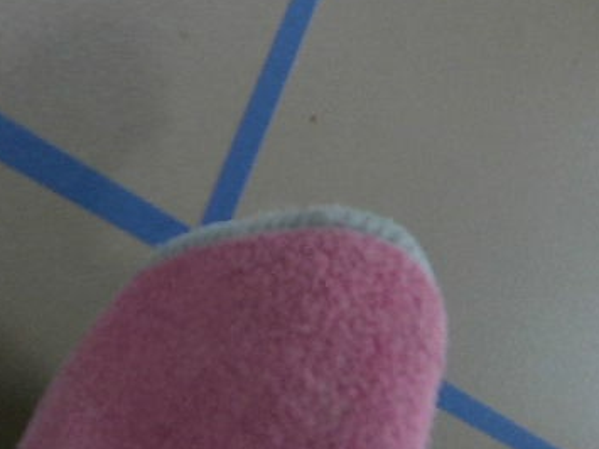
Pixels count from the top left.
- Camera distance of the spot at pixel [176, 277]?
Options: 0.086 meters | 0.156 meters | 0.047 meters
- 0.156 meters
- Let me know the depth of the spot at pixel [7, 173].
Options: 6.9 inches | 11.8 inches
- 6.9 inches
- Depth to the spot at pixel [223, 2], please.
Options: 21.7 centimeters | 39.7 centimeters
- 21.7 centimeters
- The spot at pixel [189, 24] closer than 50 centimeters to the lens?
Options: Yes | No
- Yes
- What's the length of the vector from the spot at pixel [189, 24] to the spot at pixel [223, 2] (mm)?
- 14 millimeters.
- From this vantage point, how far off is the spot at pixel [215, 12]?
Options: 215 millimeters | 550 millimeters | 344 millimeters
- 215 millimeters
